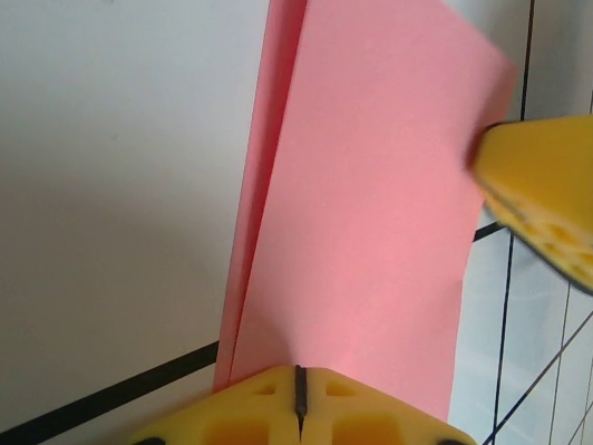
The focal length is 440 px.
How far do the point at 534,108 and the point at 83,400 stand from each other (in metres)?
0.184

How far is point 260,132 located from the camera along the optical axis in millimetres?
80

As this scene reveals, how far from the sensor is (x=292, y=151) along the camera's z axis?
86mm

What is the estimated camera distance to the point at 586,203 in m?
0.107

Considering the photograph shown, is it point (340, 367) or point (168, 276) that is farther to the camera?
point (340, 367)

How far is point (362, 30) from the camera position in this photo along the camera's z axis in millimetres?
96

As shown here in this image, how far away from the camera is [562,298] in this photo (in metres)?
0.249

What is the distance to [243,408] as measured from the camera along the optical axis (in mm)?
72

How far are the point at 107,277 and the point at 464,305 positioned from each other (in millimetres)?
127

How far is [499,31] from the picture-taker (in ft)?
0.472

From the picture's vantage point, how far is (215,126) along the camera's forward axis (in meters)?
0.073

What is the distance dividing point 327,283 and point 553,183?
65 millimetres

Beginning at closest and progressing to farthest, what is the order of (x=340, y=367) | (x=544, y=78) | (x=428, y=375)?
(x=340, y=367)
(x=428, y=375)
(x=544, y=78)

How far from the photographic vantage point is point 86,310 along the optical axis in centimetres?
6.3

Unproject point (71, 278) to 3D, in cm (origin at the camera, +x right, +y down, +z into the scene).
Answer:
(-3.1, 0.8, 6.0)

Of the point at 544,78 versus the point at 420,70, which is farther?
the point at 544,78

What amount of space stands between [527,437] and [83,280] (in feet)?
0.869

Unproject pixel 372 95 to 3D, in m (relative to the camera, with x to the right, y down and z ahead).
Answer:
(0.017, -0.029, 0.101)

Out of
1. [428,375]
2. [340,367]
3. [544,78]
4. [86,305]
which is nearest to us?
[86,305]

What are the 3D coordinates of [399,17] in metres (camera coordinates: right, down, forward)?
(0.024, -0.048, 0.104)

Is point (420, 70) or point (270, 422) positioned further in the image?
point (420, 70)

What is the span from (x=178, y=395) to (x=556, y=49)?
7.74 inches
